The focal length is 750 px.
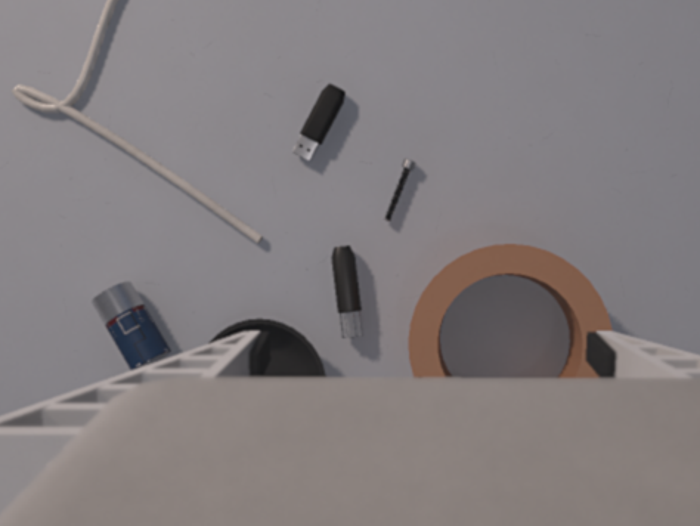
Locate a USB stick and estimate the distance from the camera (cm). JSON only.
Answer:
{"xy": [319, 121], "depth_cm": 45.4}

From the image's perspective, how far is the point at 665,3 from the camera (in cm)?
43.7

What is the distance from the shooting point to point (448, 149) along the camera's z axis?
1.484ft

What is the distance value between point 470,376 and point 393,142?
148 mm

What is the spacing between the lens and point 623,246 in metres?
0.435

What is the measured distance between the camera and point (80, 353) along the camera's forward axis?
0.482 metres

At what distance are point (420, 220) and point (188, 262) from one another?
14.6 centimetres

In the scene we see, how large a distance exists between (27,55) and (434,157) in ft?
0.888

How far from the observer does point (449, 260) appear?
17.72 inches

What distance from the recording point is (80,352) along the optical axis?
48.2cm

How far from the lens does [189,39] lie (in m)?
0.479

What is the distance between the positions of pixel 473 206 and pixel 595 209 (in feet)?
0.235

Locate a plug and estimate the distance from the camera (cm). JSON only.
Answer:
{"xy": [347, 291], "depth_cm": 44.4}

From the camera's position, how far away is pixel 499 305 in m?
0.445

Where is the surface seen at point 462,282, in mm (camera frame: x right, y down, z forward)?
(60, 11, 401)

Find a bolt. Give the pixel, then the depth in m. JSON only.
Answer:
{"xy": [400, 185], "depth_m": 0.450}

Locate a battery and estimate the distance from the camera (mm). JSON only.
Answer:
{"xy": [130, 325], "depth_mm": 452}

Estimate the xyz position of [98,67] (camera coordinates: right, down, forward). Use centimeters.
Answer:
(-16.0, -12.4, 48.7)
